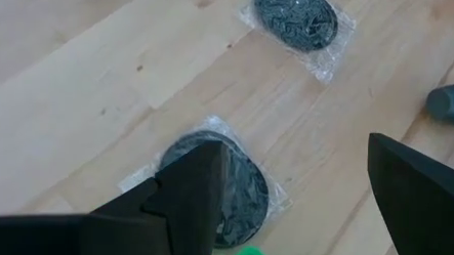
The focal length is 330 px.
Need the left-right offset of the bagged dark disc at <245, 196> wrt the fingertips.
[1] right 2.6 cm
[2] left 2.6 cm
2
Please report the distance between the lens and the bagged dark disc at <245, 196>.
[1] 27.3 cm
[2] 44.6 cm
1
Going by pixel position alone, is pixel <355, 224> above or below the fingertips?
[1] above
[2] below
2
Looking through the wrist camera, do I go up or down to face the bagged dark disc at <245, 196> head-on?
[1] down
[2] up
1
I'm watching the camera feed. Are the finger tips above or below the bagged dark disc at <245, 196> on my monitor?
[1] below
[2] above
2
